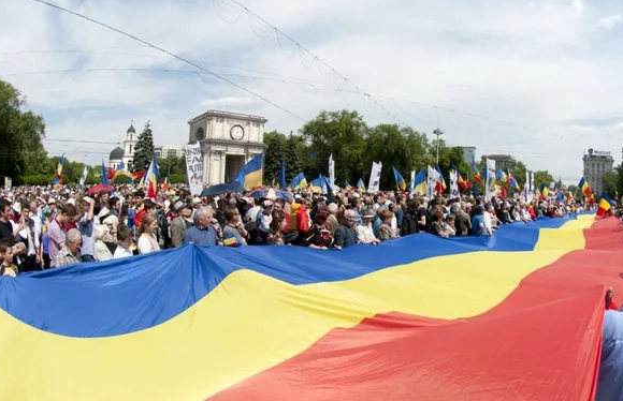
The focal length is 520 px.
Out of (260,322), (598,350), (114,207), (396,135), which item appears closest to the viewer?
(598,350)

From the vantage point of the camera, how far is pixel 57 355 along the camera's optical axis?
4137 mm

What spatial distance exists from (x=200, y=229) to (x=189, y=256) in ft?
5.80

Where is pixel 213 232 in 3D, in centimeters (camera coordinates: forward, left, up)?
(753, 142, -46)

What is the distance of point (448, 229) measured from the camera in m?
11.5

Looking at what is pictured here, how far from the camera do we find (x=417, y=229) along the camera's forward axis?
11967 millimetres

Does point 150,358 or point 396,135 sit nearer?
point 150,358

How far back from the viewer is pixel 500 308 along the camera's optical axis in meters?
5.42

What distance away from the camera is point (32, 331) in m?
4.44

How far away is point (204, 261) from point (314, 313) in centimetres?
146

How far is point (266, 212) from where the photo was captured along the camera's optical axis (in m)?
11.3

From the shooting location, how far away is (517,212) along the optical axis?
20494 mm

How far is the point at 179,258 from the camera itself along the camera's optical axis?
18.5 feet

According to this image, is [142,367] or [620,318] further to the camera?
[142,367]

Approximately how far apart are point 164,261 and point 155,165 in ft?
43.0

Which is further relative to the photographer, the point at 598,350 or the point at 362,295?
the point at 362,295

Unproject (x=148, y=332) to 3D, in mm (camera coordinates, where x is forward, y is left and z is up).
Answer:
(4643, 1446, -1182)

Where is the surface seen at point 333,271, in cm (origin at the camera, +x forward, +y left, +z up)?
(641, -28, -89)

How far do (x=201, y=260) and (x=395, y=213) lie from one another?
7.49 m

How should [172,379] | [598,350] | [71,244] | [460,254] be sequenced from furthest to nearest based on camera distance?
1. [460,254]
2. [71,244]
3. [172,379]
4. [598,350]

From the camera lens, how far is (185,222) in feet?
31.4

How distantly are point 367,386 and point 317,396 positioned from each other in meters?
0.34

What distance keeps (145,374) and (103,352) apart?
58cm
